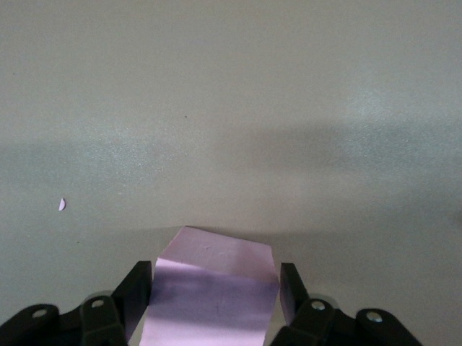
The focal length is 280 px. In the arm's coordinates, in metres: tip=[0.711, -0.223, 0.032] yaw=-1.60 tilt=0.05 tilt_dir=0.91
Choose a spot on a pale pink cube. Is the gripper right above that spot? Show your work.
Pale pink cube: at (212, 296)
Going straight down, the gripper lands at: (215, 281)
Offset right in the picture ≈ 0.000 m
Offset up in the picture ≈ 0.000 m
Picture right, in the arm's axes = (cos(yaw), sin(yaw)) = (cos(-1.60), sin(-1.60)) = (-0.029, -1.000)
Picture up, in the arm's axes = (-sin(yaw), cos(yaw)) = (1.000, -0.029)
Move = offset right · picture right + offset up · picture up = 0.000 · (-0.029, -1.000) + 0.000 · (1.000, -0.029) = (0.000, 0.000) m
Goal = tip + move = (0.711, -0.223) + (0.000, 0.000) = (0.711, -0.223) m
Length of the move = √(0.000² + 0.000²) = 0.000 m
Lined up (within 0.02 m)? 0.000 < 0.02, so yes
